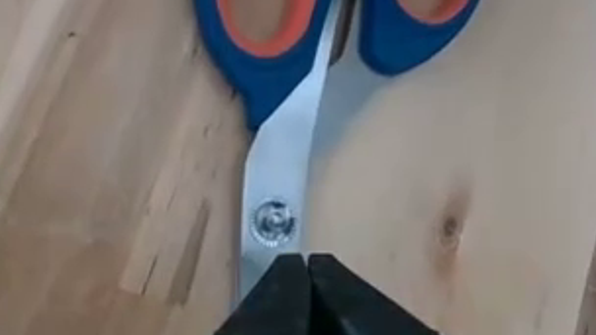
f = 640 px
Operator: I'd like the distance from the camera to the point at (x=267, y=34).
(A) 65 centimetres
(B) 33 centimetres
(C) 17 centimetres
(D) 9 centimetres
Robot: C
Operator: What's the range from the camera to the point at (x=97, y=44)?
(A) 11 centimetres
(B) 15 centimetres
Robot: B
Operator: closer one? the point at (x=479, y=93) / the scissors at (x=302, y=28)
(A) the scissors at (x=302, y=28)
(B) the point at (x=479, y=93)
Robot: A
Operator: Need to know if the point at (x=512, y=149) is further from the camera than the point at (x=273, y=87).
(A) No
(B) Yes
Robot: B
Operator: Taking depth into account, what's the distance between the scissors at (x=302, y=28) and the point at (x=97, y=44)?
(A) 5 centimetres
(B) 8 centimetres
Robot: A
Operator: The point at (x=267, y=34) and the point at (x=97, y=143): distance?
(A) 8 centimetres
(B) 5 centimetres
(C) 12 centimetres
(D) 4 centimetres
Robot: B
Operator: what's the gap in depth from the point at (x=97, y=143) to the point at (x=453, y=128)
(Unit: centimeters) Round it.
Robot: 4 centimetres
